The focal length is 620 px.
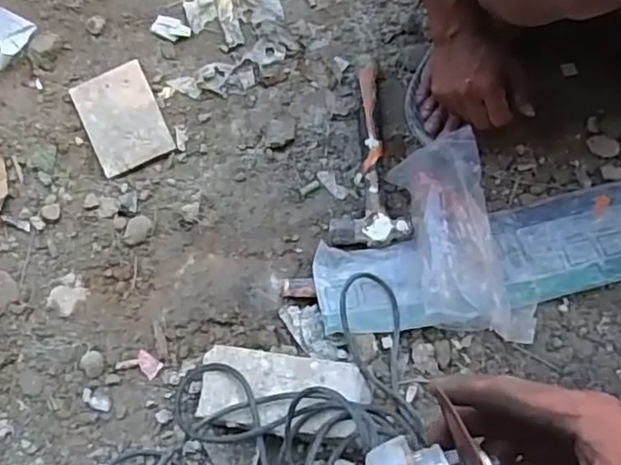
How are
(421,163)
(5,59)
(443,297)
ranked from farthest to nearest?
(5,59) > (421,163) > (443,297)

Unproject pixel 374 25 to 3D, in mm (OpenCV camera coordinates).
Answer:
(89, -286, 860)

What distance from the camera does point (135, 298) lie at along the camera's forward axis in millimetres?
731

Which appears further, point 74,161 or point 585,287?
point 74,161

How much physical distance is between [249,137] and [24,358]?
1.246 ft

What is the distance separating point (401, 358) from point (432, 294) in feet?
0.26

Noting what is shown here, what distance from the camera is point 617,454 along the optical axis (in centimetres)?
30.0

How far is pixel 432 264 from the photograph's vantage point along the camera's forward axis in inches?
26.39

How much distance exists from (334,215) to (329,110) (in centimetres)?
14.7

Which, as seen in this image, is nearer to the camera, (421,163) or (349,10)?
(421,163)

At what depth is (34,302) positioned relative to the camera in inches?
28.63

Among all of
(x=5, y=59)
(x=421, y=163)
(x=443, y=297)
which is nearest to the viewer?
(x=443, y=297)

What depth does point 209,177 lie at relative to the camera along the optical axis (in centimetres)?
79.3

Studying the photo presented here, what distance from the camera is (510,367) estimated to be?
68.3 centimetres

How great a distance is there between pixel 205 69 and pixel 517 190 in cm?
43.5

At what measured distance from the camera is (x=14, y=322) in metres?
0.72

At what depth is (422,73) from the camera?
2.603 feet

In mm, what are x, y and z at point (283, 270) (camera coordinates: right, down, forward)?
(-32, 44, 723)

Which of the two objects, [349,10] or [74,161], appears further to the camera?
[349,10]

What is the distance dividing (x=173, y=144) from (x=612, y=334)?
56.7 cm

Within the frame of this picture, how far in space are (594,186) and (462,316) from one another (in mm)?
247

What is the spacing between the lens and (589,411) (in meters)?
0.31

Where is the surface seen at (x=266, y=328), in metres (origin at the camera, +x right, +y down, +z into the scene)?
(-0.049, 0.107, 0.698)
